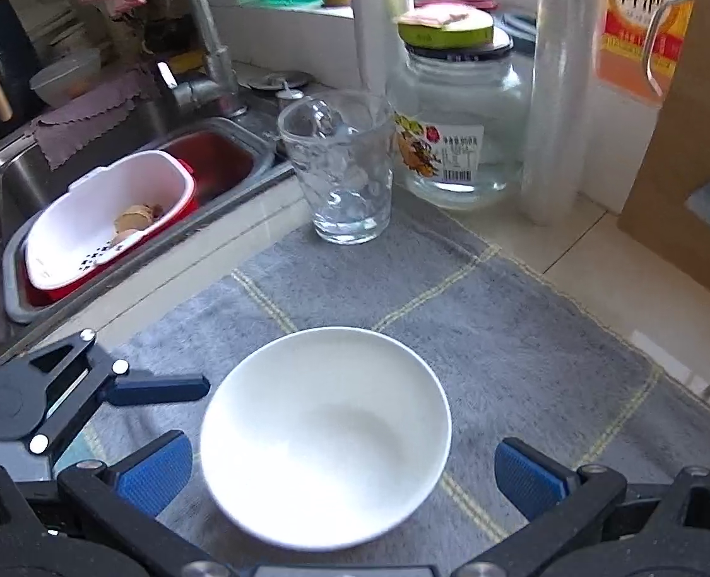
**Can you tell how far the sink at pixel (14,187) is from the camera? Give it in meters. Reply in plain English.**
The camera is separated from the sink at pixel (14,187) by 0.699m.

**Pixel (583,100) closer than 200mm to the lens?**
No

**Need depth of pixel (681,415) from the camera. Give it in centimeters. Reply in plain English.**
In camera coordinates, pixel (681,415) has a depth of 23.2cm.

